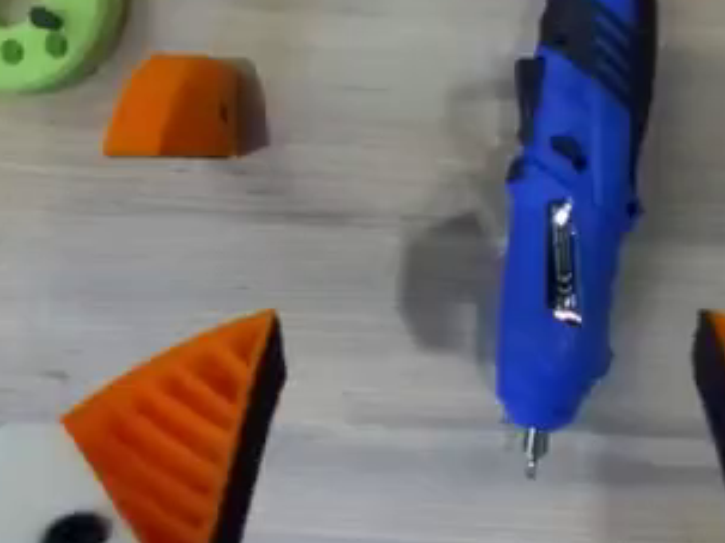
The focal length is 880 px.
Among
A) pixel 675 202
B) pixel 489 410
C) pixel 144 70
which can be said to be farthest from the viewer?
pixel 489 410

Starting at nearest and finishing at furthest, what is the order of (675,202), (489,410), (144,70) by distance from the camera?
(144,70) < (675,202) < (489,410)

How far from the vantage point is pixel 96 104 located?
15.88 inches

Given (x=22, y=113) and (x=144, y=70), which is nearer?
(x=144, y=70)

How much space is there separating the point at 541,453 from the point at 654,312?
8.0cm

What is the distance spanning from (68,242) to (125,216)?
0.096ft

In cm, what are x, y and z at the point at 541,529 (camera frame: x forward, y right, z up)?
(39.6, 8.3, -12.0)

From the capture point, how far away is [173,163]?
1.316 feet

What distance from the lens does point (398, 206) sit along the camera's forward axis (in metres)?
0.387

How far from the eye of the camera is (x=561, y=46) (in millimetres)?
333

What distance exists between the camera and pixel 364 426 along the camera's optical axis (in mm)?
403

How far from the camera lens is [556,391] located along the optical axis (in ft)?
1.127

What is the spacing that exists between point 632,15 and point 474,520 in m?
0.232

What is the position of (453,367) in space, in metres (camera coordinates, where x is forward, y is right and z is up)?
(0.392, 0.041, -0.043)

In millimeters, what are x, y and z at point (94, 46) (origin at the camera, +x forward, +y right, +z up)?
(383, -108, 92)

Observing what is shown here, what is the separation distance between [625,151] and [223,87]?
6.44 inches

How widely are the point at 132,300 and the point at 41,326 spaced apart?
4.5 centimetres

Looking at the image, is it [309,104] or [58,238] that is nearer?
[309,104]

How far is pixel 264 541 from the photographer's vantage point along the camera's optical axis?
0.419 m

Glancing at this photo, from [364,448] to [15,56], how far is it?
0.735 feet

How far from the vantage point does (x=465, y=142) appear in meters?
0.378

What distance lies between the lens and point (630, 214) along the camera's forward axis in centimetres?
34.4

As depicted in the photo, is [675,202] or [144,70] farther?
[675,202]
